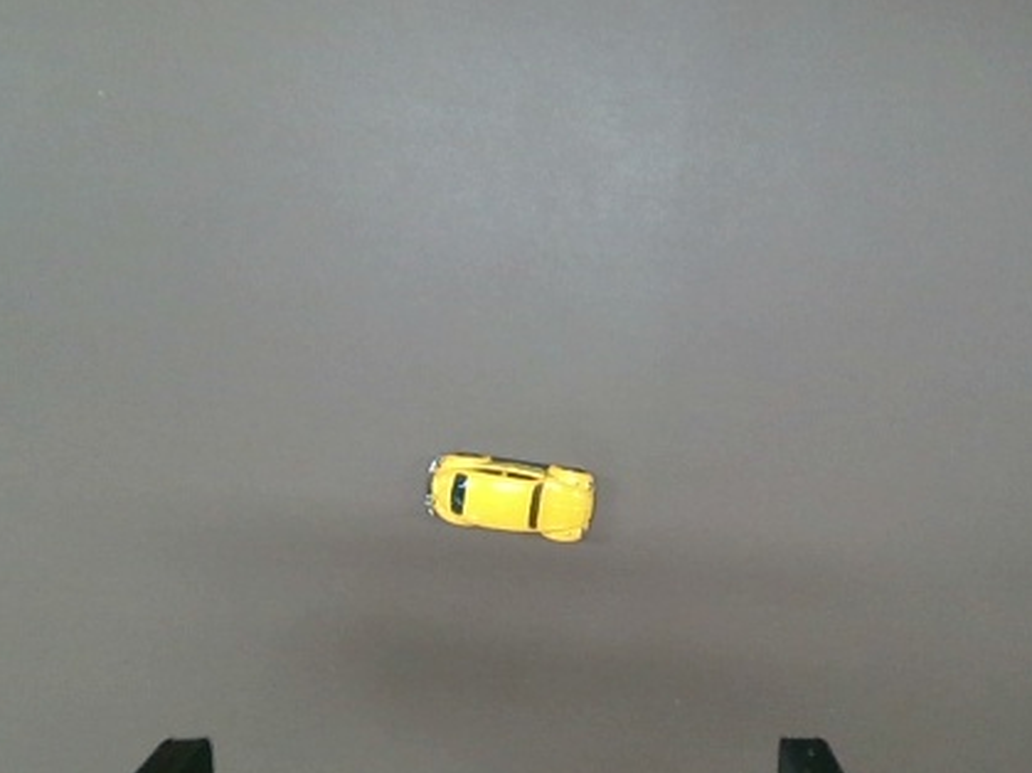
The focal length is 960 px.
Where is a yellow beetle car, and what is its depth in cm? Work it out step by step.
Position in the image: (479, 488)
Edge pixels: (430, 483), (593, 508)
Size in the image = √((593 − 430)² + (508 − 483)²) = 165 px
True size ≈ 10.6 cm
Distance from the camera = focal length × true size / size in the image = 960 × 10.6 / 165 = 61.7 cm
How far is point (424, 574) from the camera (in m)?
0.65
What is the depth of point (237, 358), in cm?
63.3
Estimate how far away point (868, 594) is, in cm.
64.8
